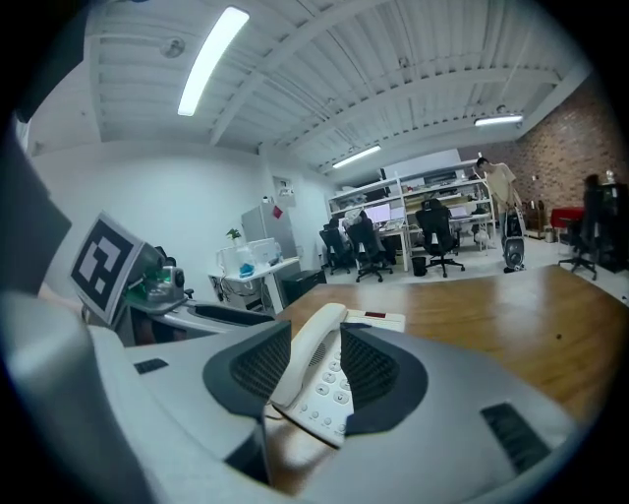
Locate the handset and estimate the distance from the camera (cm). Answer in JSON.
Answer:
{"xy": [310, 349], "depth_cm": 19.5}

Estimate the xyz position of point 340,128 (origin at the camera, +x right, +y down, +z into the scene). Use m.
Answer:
(0.482, -2.322, 2.363)

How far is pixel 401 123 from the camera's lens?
7.288ft

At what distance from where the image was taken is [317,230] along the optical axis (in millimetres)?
3551

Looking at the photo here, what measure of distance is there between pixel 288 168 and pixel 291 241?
1.643 m

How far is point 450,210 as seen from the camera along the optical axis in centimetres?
222.6

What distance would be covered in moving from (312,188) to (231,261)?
2.944 m

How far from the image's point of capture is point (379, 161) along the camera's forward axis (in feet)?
10.975

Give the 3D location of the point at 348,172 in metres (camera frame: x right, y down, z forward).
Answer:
(0.952, -2.210, 3.947)

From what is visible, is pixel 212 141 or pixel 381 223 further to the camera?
pixel 381 223

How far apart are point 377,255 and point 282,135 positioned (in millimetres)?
2727

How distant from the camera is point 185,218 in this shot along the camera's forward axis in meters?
1.516

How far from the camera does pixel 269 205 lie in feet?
6.241

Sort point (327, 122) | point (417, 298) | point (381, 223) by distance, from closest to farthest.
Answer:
point (417, 298)
point (327, 122)
point (381, 223)

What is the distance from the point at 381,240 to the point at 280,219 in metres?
1.609

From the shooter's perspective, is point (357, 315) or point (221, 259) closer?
point (357, 315)

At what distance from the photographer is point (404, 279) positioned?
2027 mm

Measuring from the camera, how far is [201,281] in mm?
1610
